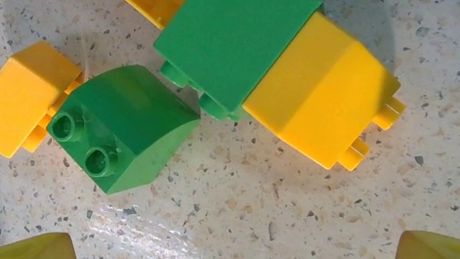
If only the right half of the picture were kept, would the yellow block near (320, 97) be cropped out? no
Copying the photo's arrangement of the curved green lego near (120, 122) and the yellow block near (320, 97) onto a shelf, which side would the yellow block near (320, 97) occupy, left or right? right
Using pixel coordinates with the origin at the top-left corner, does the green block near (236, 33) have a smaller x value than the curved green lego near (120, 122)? no
